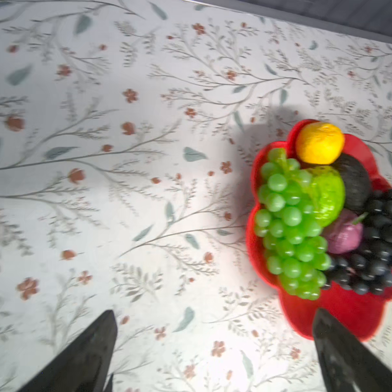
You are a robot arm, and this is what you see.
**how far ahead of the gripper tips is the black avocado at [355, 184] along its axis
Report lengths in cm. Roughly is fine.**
Approximately 20 centimetres.

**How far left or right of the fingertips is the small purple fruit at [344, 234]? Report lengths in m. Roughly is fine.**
Probably 0.16 metres to the right.

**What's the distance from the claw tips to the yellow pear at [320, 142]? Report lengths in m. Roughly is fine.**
0.23 metres in a straight line.

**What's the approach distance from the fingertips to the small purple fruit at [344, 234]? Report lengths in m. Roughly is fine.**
0.16 metres in the pointing direction.

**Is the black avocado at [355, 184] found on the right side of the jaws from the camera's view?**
Yes

